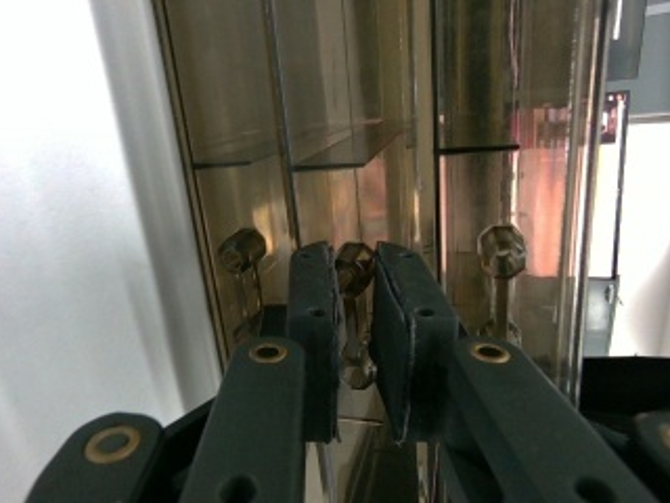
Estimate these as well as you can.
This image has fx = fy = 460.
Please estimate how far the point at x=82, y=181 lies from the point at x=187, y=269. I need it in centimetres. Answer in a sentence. My estimate is 4.3cm.
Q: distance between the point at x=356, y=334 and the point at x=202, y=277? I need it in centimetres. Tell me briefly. roughly 5.8cm
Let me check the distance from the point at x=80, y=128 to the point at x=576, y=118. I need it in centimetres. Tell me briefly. Straight line: 10.5cm.
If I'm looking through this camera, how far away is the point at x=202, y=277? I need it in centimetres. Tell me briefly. About 13.6cm from the camera.
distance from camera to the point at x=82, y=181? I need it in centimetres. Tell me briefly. Close to 9.3cm.
